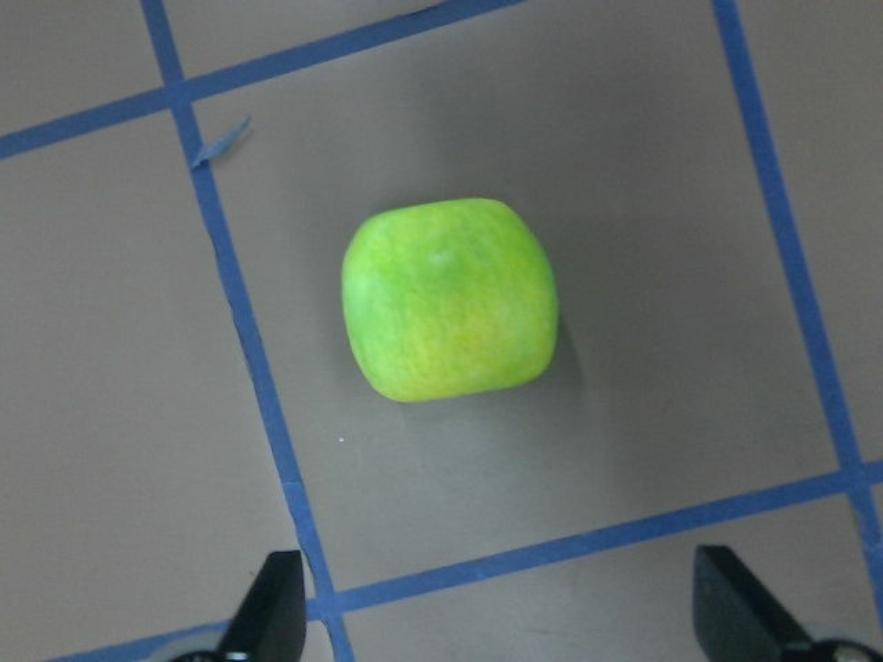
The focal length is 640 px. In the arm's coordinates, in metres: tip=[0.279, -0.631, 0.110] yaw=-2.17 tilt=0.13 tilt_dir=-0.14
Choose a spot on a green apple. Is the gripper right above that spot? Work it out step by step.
Green apple: at (449, 282)
Going straight down, the gripper lands at: (492, 468)
Error right in the picture ≈ -0.014 m
Error up in the picture ≈ 0.077 m
Picture right, in the arm's axes = (cos(yaw), sin(yaw)) = (cos(-2.17), sin(-2.17)) = (-0.564, -0.826)
Picture up, in the arm's axes = (-sin(yaw), cos(yaw)) = (0.826, -0.564)
Move = error right * picture right + error up * picture up = -0.014 * (-0.564, -0.826) + 0.077 * (0.826, -0.564) = (0.071, -0.032) m
Target = tip + move = (0.279, -0.631) + (0.071, -0.032) = (0.350, -0.663) m
Distance to move = sqrt(0.071^2 + (-0.032)^2) = 0.078 m
Lined up (within 0.02 m)? 0.078 >= 0.02, so no
